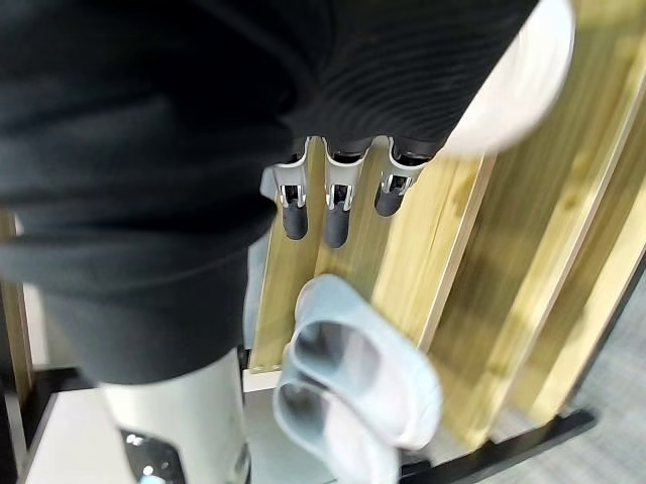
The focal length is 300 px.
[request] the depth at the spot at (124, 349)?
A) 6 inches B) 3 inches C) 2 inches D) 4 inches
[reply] C) 2 inches
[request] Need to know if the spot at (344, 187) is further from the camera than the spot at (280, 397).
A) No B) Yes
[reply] A) No
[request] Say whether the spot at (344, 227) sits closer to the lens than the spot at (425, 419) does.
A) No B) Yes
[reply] B) Yes
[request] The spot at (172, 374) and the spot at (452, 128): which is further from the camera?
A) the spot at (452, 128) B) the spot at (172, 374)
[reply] A) the spot at (452, 128)
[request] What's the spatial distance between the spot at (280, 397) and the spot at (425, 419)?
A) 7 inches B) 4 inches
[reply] A) 7 inches
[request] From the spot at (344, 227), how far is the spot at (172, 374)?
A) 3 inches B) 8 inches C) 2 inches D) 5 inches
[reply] D) 5 inches
